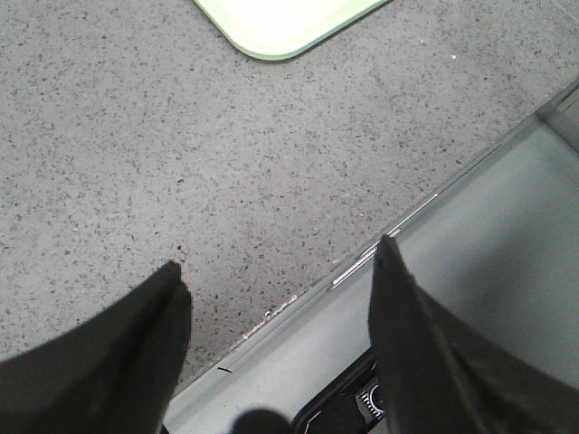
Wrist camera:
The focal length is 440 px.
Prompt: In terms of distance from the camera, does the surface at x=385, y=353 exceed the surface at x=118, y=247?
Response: No

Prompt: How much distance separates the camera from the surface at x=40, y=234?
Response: About 25 cm

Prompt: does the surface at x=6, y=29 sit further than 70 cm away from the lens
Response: No

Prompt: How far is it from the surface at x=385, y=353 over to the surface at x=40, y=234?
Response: About 22 cm

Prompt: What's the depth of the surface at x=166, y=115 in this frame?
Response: About 29 cm

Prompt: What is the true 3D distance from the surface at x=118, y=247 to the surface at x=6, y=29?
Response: About 18 cm

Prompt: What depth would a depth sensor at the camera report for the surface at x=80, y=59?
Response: About 30 cm

